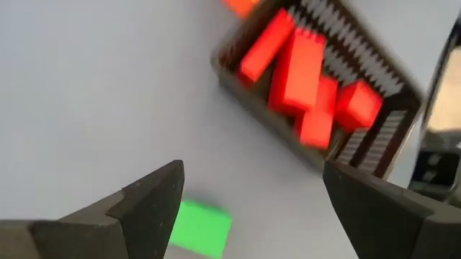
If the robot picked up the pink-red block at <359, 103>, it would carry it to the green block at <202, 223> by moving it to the left in the frame.
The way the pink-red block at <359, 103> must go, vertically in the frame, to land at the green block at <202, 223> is down.
